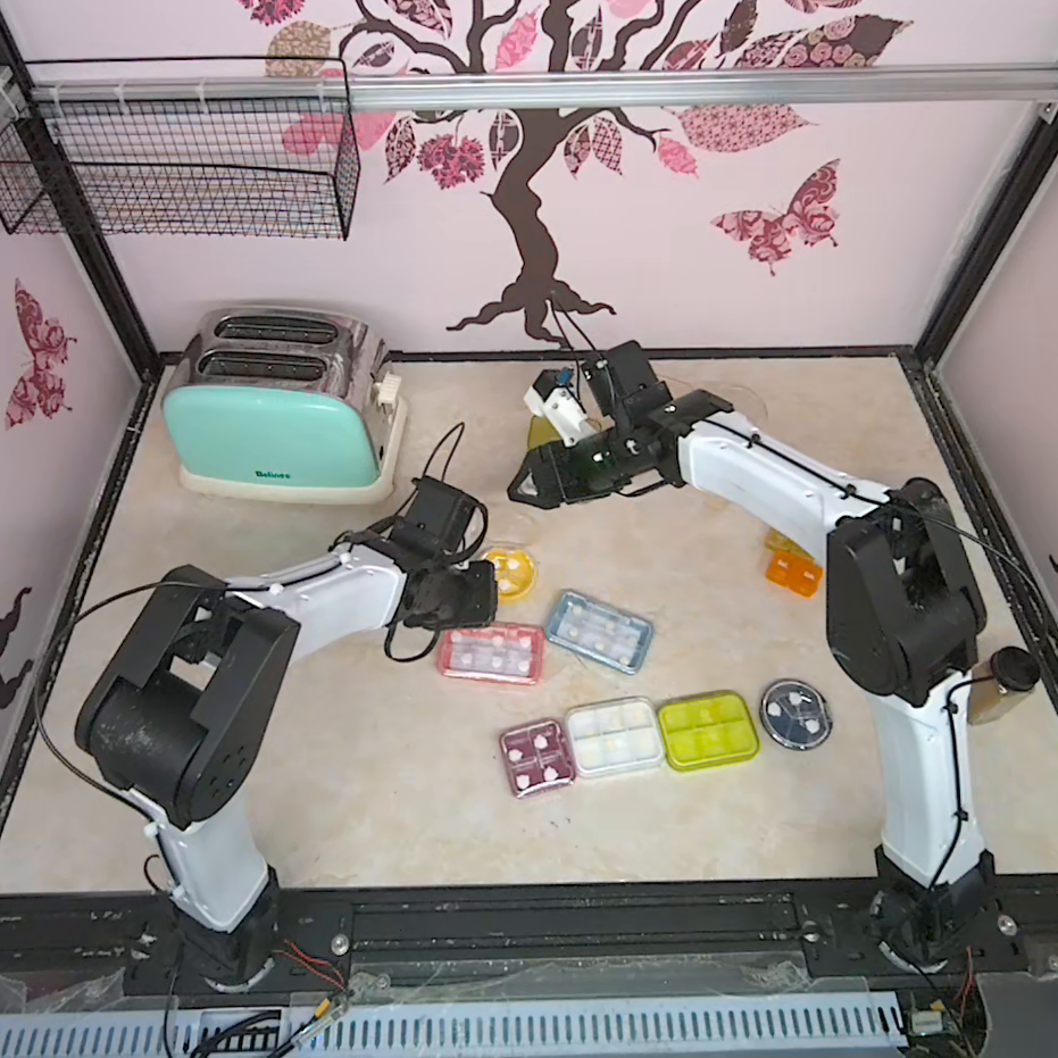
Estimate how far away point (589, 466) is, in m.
0.844
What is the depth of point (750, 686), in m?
0.908
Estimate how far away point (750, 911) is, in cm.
78.5
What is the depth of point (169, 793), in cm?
46.9
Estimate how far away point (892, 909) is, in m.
0.660
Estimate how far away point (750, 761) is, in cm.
85.9
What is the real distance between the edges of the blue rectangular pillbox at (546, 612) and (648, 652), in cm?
12.3
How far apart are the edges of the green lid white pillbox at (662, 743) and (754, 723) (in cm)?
10.1
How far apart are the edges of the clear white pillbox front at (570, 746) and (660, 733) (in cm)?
9.6
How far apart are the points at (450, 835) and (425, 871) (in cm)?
3.9
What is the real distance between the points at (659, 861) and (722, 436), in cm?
43.1
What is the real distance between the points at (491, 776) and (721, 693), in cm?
26.3
